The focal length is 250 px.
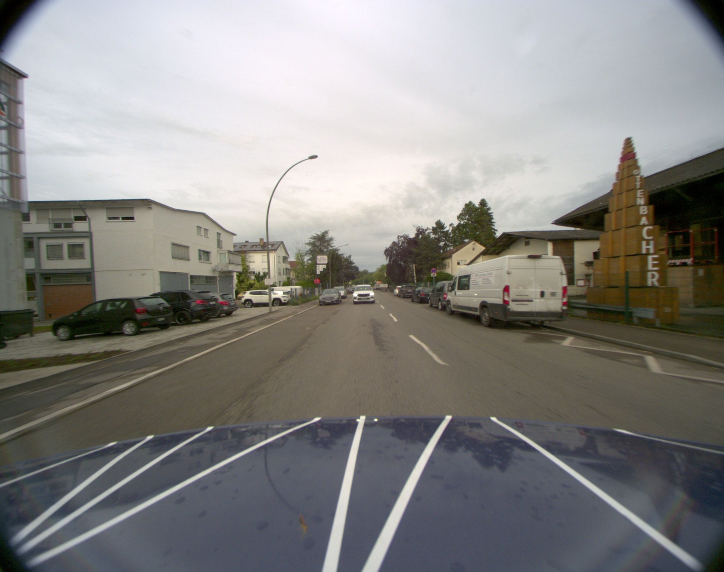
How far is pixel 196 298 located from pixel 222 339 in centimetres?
495

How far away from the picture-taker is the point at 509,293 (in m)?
8.11

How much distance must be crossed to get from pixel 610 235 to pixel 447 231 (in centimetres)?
7302

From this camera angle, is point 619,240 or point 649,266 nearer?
point 649,266

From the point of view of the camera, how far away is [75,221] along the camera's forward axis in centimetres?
2151

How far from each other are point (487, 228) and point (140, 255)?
2565 inches

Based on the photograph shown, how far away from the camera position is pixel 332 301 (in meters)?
21.9

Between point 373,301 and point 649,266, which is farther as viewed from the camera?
point 373,301

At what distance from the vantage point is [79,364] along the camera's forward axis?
20.2ft

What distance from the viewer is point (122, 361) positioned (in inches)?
250

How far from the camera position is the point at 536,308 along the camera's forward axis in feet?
26.3

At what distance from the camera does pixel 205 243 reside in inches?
1141

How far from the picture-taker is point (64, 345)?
9410 millimetres

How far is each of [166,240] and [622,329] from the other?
100 feet

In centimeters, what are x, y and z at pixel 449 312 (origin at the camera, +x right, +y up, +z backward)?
(446, -126, -1320)

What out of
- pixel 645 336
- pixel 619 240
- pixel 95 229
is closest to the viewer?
pixel 645 336

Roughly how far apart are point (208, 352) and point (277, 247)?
51525mm

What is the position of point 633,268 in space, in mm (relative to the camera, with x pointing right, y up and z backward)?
(9123, 692, -8598)

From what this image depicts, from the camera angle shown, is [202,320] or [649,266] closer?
[649,266]

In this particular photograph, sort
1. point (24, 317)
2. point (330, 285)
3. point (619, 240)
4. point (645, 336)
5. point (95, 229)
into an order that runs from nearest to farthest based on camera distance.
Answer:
point (645, 336), point (619, 240), point (24, 317), point (95, 229), point (330, 285)

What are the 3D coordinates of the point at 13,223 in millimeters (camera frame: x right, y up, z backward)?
(-16421, 3062, -11928)

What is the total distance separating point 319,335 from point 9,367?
7.54 m

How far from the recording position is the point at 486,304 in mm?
9300
